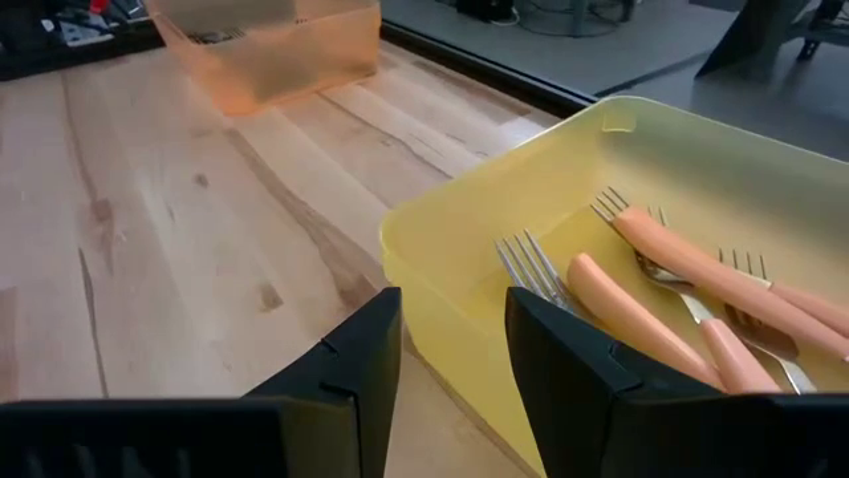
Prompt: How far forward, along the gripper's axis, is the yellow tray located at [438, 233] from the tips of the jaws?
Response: 89 mm.

